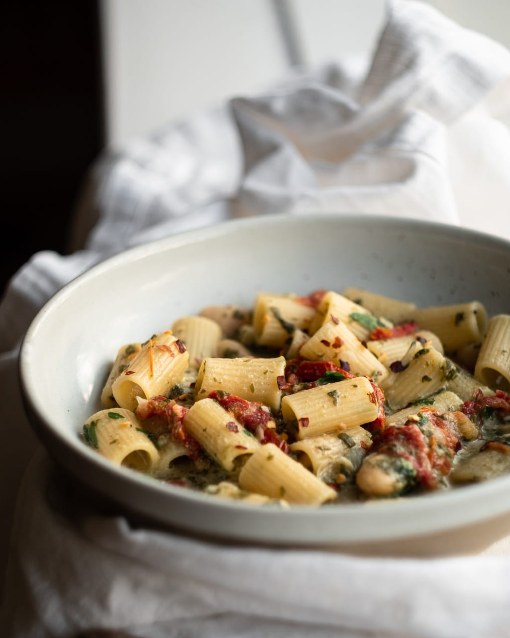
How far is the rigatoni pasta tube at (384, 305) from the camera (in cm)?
59.0
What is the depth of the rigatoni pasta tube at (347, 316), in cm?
55.9
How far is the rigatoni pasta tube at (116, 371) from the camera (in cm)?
53.8
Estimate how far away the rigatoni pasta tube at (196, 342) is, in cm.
56.6
